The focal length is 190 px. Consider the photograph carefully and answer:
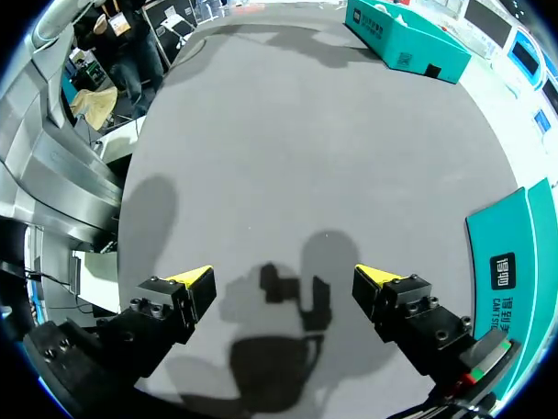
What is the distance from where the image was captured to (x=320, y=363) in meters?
0.19

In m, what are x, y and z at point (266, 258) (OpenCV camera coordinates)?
(-0.016, 0.061, 0.239)

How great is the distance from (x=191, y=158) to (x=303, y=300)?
27.5 cm

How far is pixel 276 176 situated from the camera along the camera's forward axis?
0.891ft

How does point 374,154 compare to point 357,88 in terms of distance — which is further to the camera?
point 357,88

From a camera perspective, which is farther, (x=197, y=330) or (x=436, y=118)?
(x=436, y=118)

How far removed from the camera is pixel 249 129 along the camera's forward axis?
30.2cm

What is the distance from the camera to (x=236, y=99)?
32.9cm

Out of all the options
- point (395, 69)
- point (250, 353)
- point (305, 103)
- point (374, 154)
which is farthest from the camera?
point (395, 69)

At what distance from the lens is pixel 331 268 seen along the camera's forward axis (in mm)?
228

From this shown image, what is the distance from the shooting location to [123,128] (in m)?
0.67

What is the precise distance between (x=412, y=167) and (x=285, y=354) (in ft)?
1.09

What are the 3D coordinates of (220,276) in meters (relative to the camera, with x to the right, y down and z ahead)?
(-0.076, 0.087, 0.236)

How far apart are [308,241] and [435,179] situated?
0.794 feet

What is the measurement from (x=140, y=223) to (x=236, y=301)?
204mm

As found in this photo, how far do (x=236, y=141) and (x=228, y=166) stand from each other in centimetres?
4.7

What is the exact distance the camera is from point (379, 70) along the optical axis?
338 millimetres

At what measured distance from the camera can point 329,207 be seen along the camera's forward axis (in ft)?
0.83

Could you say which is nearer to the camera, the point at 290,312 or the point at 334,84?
the point at 290,312

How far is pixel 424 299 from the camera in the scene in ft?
0.20

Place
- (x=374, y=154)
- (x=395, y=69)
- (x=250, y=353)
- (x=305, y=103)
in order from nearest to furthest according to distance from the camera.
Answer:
(x=250, y=353) < (x=374, y=154) < (x=305, y=103) < (x=395, y=69)

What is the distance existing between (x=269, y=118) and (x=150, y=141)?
25.0 centimetres

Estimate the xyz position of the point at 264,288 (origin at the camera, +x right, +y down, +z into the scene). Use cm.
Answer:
(-1.8, 9.9, 22.8)
